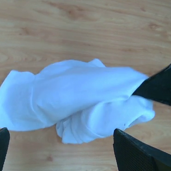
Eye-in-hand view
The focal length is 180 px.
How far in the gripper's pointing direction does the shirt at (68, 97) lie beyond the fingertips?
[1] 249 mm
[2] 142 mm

2

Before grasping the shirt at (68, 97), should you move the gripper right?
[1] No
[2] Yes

2

